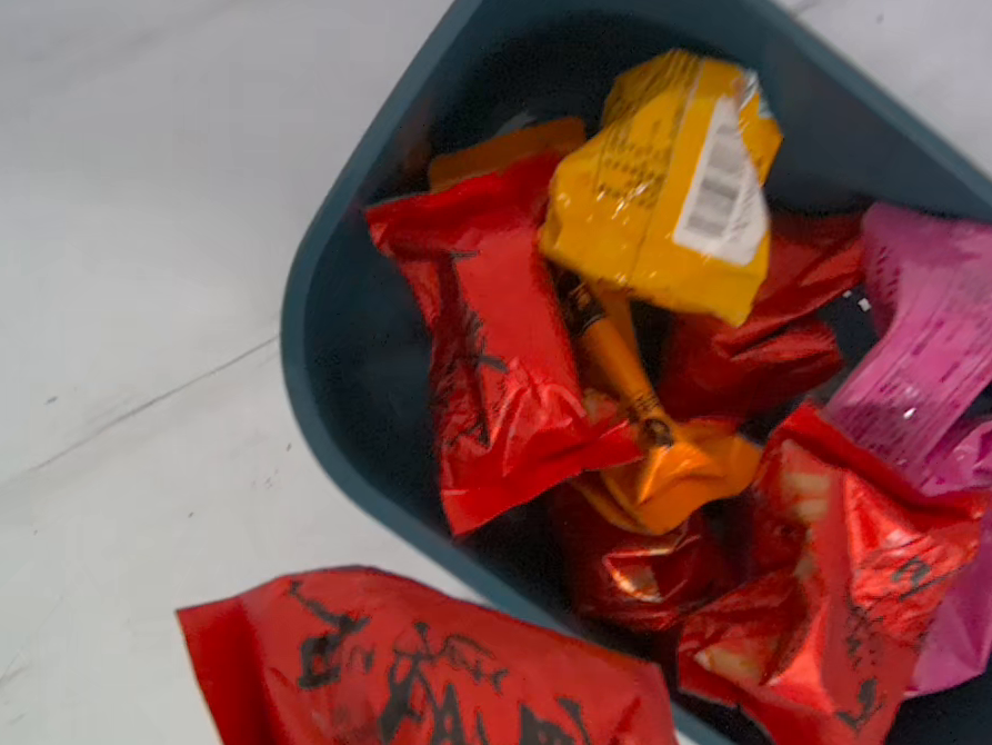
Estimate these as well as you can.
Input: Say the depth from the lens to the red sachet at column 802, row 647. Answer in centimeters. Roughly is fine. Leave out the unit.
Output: 17
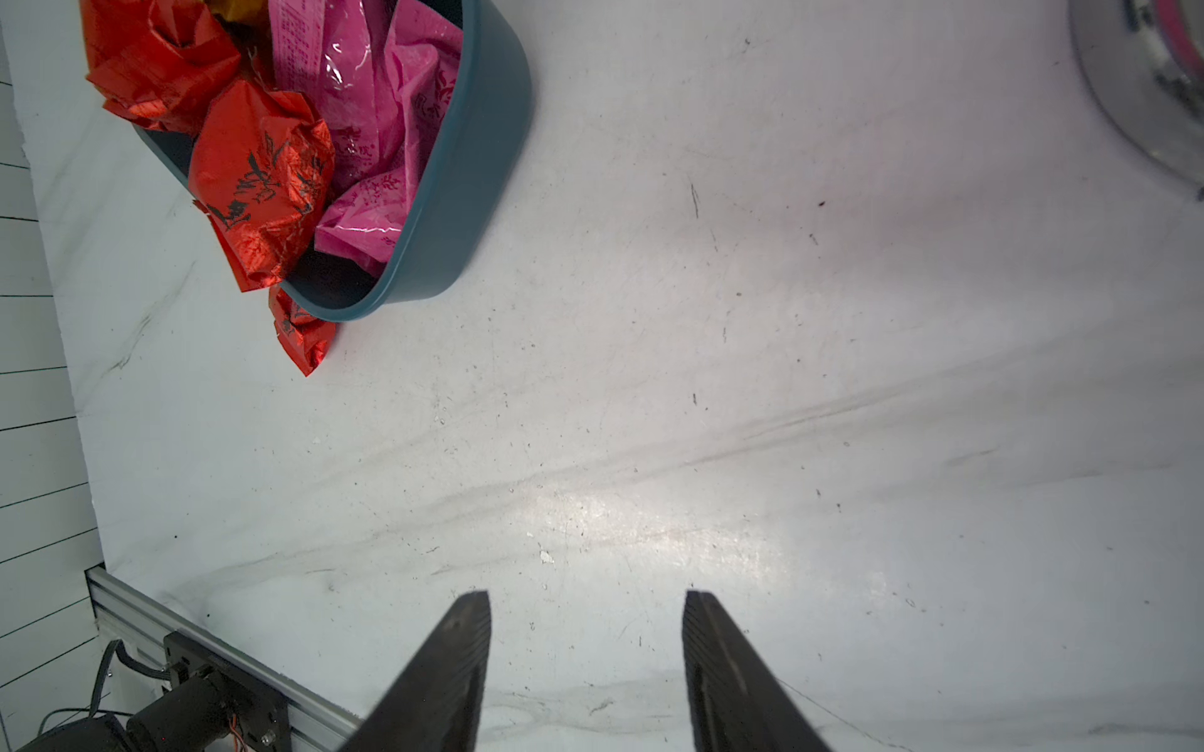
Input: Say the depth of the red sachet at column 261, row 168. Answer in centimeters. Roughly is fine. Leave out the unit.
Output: 19
